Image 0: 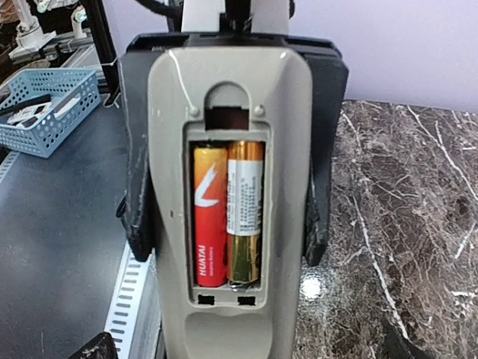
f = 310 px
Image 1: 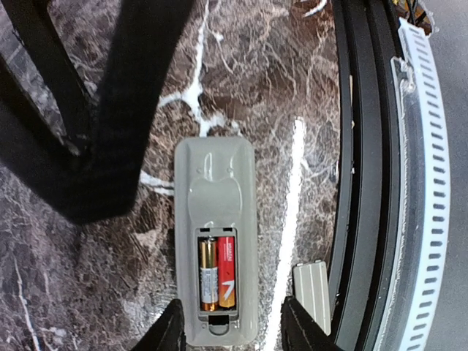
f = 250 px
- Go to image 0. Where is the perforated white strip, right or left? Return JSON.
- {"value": "left"}
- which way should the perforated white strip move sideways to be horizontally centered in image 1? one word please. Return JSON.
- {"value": "left"}
